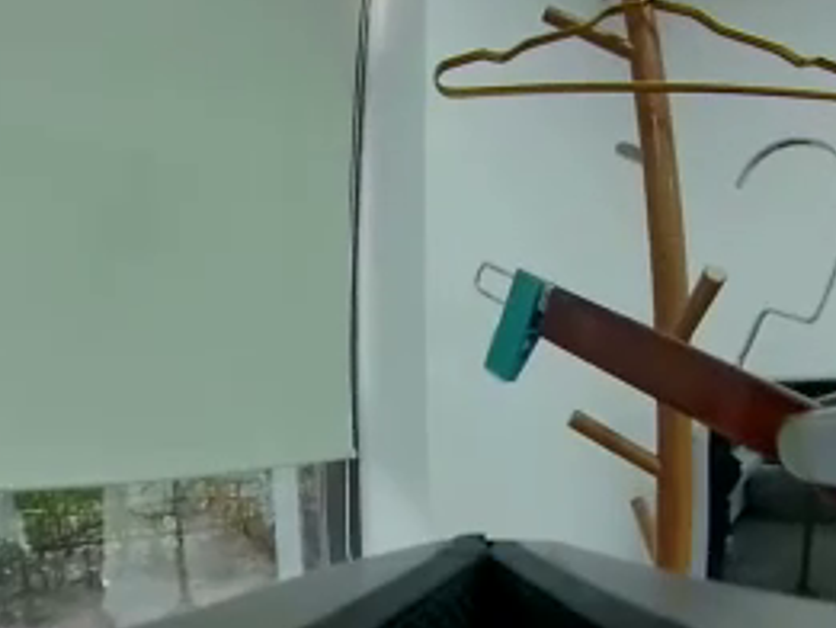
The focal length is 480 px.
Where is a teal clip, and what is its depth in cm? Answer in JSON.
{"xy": [517, 328], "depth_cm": 25.3}
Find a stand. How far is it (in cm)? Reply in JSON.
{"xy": [664, 251], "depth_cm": 40.7}
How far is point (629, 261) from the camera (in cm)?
161.1
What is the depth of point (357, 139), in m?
1.140
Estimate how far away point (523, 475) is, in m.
1.107
